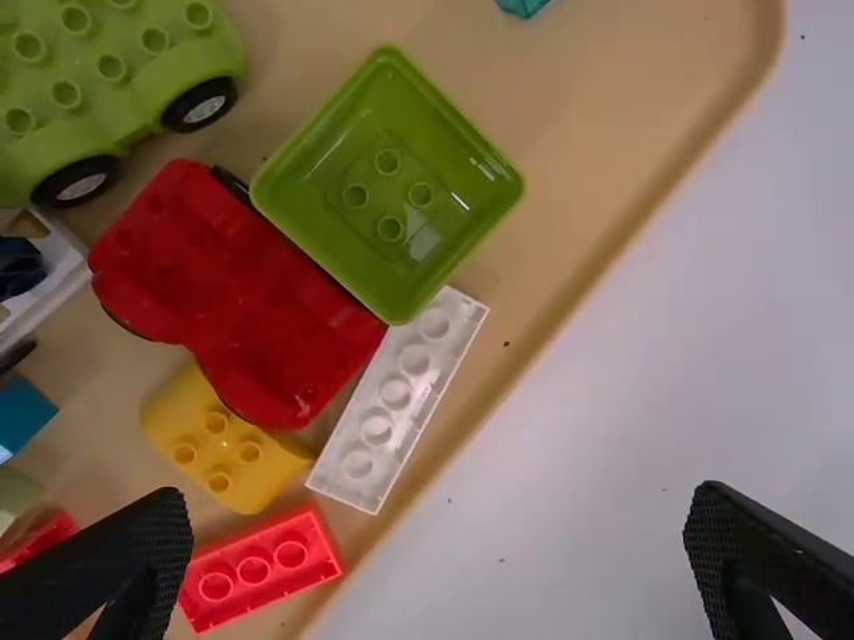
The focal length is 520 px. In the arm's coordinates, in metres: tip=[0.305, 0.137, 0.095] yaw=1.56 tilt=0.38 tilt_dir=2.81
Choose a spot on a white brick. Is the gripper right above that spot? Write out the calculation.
White brick: pixel (396, 400)
Going straight down, the gripper lands at: (405, 384)
Gap right in the picture ≈ -0.003 m
Gap up in the picture ≈ -0.006 m
Picture right, in the arm's axes = (cos(yaw), sin(yaw)) = (cos(1.56), sin(1.56)) = (0.011, 1.000)
Picture up, in the arm's axes = (-sin(yaw), cos(yaw)) = (-1.000, 0.011)
Move = gap right × picture right + gap up × picture up = -0.003 × (0.011, 1.000) + (-0.006) × (-1.000, 0.011) = (0.006, -0.003) m
New position = tip + move = (0.305, 0.137) + (0.006, -0.003) = (0.311, 0.134) m
Length of the move = √(0.006² + (-0.003)²) = 0.007 m
Lined up (within 0.02 m)? 0.007 < 0.02, so yes
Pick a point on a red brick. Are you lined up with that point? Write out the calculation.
Red brick: pixel (262, 568)
Going straight down, the gripper lands at: (405, 384)
Gap right in the picture ≈ -0.059 m
Gap up in the picture ≈ -0.077 m
Picture right, in the arm's axes = (cos(yaw), sin(yaw)) = (cos(1.56), sin(1.56)) = (0.011, 1.000)
Picture up, in the arm's axes = (-sin(yaw), cos(yaw)) = (-1.000, 0.011)
Move = gap right × picture right + gap up × picture up = -0.059 × (0.011, 1.000) + (-0.077) × (-1.000, 0.011) = (0.076, -0.060) m
New position = tip + move = (0.305, 0.137) + (0.076, -0.060) = (0.381, 0.077) m
Length of the move = √(0.076² + (-0.060)²) = 0.097 m
Lined up (within 0.02 m)? 0.097 ≥ 0.02, so no
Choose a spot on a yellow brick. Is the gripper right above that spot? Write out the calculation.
Yellow brick: pixel (220, 446)
Going straight down, the gripper lands at: (405, 384)
Gap right in the picture ≈ -0.069 m
Gap up in the picture ≈ -0.019 m
Picture right, in the arm's axes = (cos(yaw), sin(yaw)) = (cos(1.56), sin(1.56)) = (0.011, 1.000)
Picture up, in the arm's axes = (-sin(yaw), cos(yaw)) = (-1.000, 0.011)
Move = gap right × picture right + gap up × picture up = -0.069 × (0.011, 1.000) + (-0.019) × (-1.000, 0.011) = (0.018, -0.069) m
New position = tip + move = (0.305, 0.137) + (0.018, -0.069) = (0.323, 0.068) m
Length of the move = √(0.018² + (-0.069)²) = 0.071 m
Lined up (within 0.02 m)? 0.071 ≥ 0.02, so no
